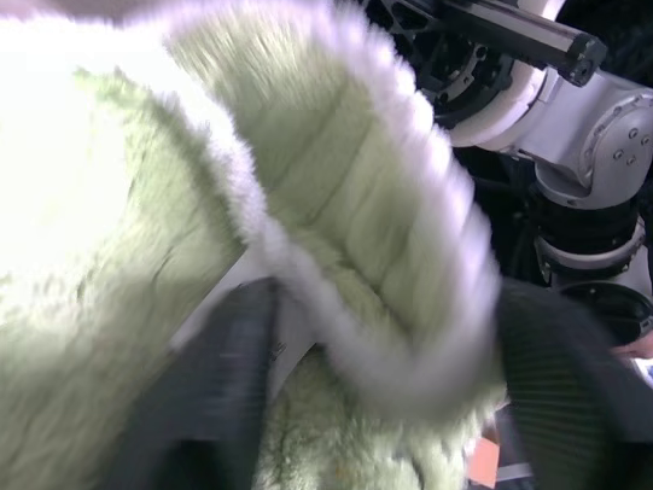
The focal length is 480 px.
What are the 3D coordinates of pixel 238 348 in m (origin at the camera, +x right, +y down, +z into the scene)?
(-0.016, 0.019, 0.085)

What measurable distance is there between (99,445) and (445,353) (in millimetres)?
58

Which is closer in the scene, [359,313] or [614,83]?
[359,313]

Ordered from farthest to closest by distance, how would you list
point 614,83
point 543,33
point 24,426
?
point 614,83 > point 543,33 > point 24,426

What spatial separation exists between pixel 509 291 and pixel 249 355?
0.173 feet

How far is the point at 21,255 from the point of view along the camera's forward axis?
2.97 inches

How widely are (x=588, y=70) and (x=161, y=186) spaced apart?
11.2 centimetres

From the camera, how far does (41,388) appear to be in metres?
0.072

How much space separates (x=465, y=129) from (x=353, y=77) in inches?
3.77

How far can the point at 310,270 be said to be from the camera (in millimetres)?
93

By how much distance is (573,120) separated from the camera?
0.197 m

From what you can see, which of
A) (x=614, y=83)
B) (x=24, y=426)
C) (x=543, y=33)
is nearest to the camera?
(x=24, y=426)

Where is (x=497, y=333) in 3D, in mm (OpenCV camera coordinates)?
(31, 16, 85)

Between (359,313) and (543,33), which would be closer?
(359,313)

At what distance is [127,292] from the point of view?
0.084 meters

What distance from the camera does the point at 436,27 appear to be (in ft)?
0.448

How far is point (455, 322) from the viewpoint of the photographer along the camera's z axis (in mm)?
83

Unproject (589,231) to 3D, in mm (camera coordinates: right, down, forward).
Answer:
(146, -8, 258)

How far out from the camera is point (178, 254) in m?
0.087

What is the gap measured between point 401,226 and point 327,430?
0.042 metres

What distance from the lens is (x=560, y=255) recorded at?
0.278m

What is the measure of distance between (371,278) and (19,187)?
63 mm
